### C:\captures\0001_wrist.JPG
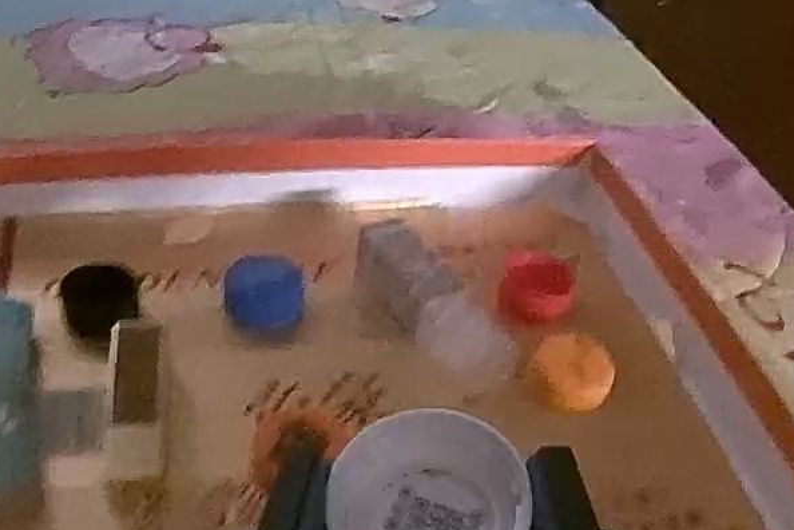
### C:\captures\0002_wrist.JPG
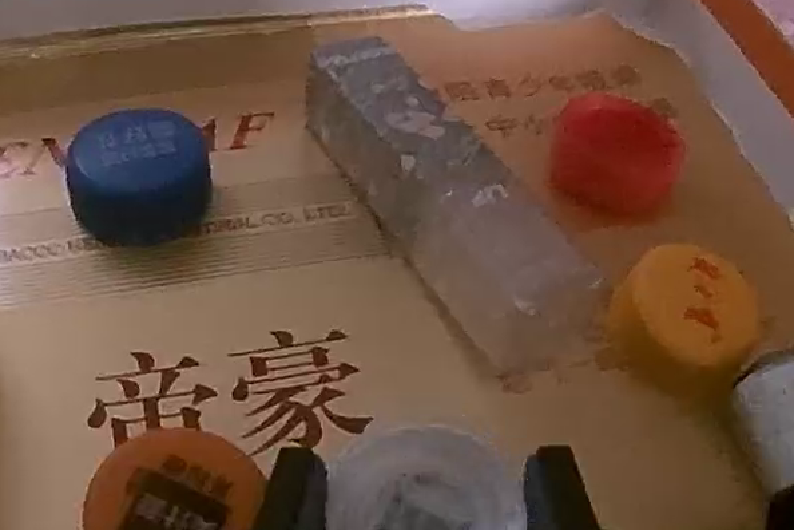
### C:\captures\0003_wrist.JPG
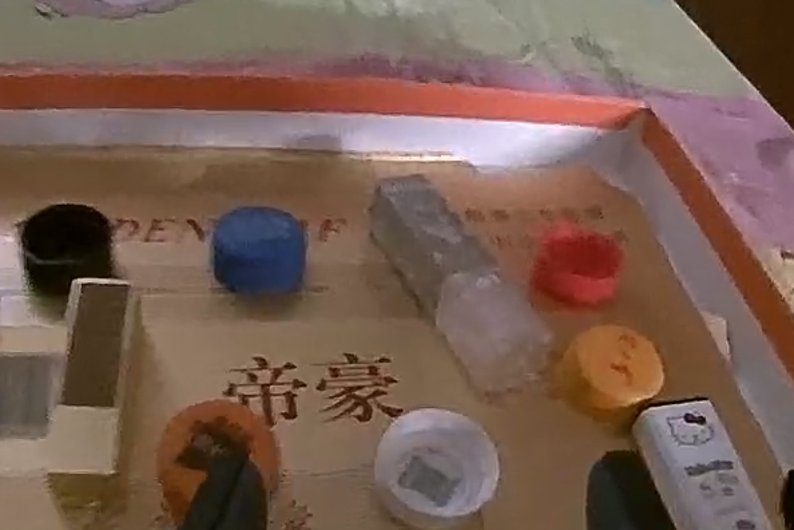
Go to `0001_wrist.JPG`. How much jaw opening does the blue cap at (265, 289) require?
approximately 3.0 cm
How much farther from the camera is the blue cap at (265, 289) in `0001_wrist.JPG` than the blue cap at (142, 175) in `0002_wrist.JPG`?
13.8 cm
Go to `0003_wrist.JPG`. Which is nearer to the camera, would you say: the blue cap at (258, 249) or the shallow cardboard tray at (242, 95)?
the blue cap
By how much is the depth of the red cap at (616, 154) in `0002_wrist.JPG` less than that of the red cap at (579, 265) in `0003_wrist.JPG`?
9.0 cm
